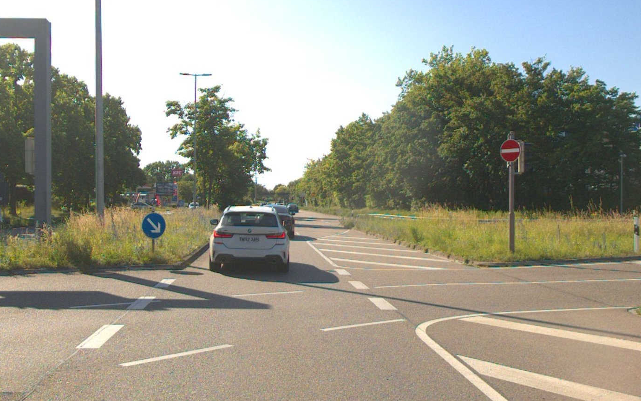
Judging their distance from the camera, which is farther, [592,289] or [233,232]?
[233,232]

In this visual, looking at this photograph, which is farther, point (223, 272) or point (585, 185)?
point (585, 185)

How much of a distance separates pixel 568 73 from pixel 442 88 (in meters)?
12.3

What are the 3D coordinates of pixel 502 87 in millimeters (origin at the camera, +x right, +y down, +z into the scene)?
(15080, -8980, 63044)

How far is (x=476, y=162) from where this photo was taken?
6088 centimetres

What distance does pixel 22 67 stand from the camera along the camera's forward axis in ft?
223

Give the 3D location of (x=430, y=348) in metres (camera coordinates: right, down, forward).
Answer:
(1.18, 1.51, 8.11)

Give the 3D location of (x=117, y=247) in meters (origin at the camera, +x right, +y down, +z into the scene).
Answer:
(-4.77, 1.06, 17.39)

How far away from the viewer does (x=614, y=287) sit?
14.7 metres

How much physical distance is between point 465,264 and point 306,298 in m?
9.04

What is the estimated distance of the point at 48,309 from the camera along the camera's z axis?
416 inches

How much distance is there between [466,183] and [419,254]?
146 feet

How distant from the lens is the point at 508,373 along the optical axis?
6916mm

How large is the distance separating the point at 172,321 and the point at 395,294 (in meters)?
4.59

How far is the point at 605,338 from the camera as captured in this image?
8970 mm

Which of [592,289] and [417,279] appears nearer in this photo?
[592,289]

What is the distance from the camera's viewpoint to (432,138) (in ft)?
228

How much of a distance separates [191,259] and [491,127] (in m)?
47.0

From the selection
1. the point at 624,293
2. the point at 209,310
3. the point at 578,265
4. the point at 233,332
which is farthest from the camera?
the point at 578,265

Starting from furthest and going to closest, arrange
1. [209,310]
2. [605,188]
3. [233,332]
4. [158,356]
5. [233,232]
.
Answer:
[605,188]
[233,232]
[209,310]
[233,332]
[158,356]

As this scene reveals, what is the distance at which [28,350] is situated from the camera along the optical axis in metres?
7.57

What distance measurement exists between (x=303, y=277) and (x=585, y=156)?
4514 cm

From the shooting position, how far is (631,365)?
24.5ft
